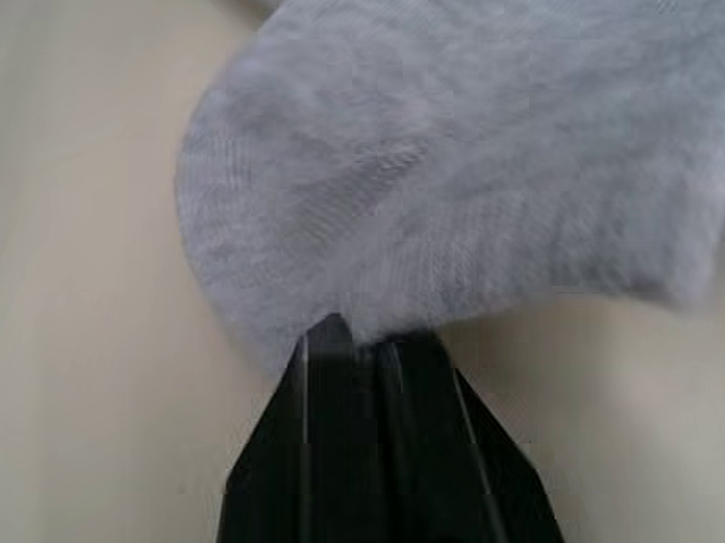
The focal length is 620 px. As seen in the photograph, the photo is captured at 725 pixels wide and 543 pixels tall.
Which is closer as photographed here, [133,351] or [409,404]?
[409,404]

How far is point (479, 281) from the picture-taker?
0.070 m

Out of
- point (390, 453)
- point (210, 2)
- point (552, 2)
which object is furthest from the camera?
point (210, 2)

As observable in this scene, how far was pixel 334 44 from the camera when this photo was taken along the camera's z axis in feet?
0.347

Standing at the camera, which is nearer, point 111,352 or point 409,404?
point 409,404

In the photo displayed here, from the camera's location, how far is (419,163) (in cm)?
9.6

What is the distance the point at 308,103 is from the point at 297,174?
1.3cm

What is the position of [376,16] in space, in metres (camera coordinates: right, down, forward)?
(0.002, -0.043, 0.104)

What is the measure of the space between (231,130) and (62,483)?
74 mm

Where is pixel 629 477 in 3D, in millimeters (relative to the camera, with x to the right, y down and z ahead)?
(36, 28, 86)

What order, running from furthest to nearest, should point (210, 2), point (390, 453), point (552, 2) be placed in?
point (210, 2), point (552, 2), point (390, 453)

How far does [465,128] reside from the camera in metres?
0.094

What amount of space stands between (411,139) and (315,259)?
0.080ft

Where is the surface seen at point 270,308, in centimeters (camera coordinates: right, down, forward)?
(-1.5, 0.6, 10.5)

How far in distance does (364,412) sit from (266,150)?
0.057 metres

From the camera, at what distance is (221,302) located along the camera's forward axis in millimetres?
111

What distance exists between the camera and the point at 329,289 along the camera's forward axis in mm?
94

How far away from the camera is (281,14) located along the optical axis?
111 mm

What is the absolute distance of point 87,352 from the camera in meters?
0.122

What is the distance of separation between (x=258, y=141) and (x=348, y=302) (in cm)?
4.0

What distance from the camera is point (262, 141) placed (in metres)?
0.108

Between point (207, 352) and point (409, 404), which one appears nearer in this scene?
point (409, 404)
